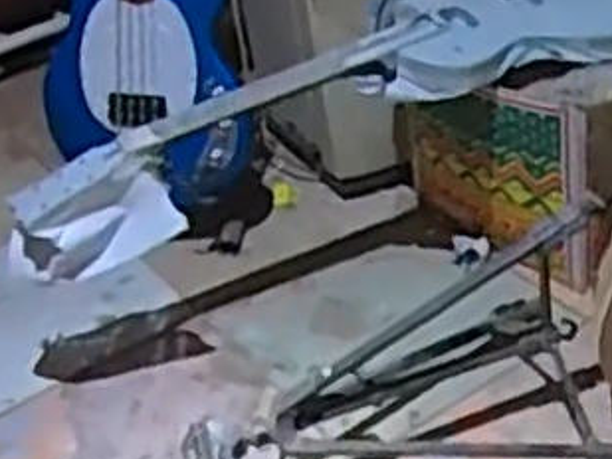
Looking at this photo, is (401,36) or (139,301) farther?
(139,301)

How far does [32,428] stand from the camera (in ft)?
5.48

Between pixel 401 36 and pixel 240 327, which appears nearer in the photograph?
pixel 401 36

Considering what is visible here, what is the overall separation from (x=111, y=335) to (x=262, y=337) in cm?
22.5

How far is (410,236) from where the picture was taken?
72.48 inches

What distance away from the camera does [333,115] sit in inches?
75.71

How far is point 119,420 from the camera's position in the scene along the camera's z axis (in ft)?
5.37

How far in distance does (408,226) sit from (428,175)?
90mm

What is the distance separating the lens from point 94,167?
157.7cm

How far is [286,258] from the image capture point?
6.180 feet

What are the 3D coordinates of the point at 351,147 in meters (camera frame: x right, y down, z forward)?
(0.072, -0.129, 1.945)

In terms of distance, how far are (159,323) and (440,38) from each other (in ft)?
1.92

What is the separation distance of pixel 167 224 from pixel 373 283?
34.6 cm

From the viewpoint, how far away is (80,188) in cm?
156.2

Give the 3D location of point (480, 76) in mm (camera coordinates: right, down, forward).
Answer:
(228, -201, 1610)

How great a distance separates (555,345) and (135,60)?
0.75 m

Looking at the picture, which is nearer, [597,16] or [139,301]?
[597,16]

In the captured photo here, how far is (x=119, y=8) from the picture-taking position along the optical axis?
5.920 ft

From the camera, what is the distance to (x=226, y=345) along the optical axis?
1.73 metres

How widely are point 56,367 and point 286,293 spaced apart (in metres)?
0.34

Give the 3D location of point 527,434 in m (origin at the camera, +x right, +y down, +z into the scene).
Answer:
(0.271, 0.251, 1.505)
